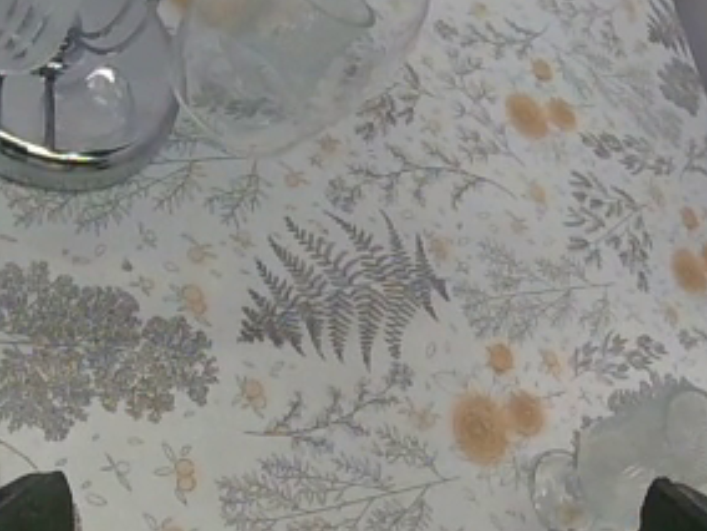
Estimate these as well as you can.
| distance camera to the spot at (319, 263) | 57.9 cm |
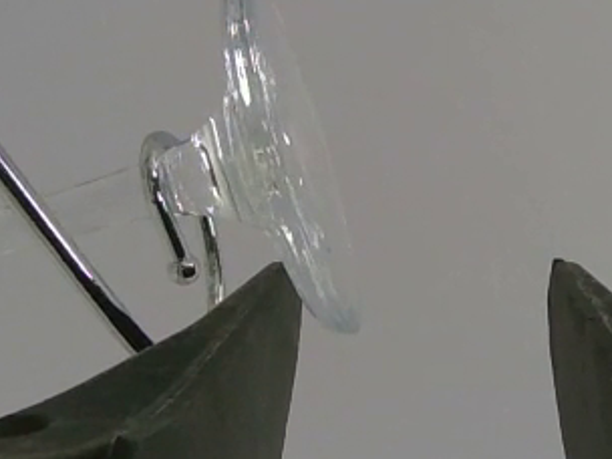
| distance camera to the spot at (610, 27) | 31.5 cm |
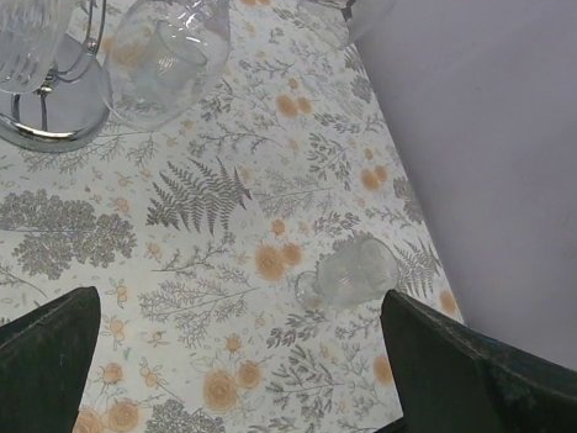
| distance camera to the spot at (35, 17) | 28.7 cm |
